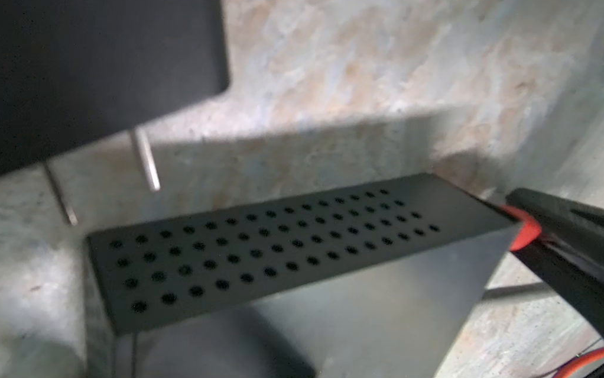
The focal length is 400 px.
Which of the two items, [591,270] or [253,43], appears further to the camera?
[591,270]

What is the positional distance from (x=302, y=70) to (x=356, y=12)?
0.015 meters

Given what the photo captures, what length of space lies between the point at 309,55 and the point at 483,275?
73mm

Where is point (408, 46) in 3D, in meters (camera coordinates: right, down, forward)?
(0.022, -0.030, 0.098)

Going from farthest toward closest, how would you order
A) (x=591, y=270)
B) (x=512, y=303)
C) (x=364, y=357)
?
(x=512, y=303), (x=591, y=270), (x=364, y=357)

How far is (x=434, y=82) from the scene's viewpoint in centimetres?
11.1

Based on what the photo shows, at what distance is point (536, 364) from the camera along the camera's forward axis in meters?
0.345

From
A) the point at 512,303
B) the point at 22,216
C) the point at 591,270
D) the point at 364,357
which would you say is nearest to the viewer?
the point at 22,216

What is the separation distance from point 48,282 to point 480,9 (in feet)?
0.369

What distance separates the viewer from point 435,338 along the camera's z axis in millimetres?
124

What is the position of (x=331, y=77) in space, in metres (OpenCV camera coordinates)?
(0.005, -0.022, 0.089)

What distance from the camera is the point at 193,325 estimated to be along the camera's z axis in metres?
0.064

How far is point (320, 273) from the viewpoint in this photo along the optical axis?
0.265ft

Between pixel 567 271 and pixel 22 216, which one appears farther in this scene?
pixel 567 271

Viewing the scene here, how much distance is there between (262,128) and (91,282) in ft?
0.145

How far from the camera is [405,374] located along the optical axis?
125 mm

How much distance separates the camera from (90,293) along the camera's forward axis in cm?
6.7

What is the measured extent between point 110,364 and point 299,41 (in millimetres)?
64

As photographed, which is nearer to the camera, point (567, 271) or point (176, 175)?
point (176, 175)

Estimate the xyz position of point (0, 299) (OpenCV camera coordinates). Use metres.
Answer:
(-0.057, 0.020, 0.064)

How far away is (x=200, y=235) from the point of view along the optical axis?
7.8 cm

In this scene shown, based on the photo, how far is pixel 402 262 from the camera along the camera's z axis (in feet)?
0.304

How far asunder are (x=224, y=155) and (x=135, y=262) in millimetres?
27
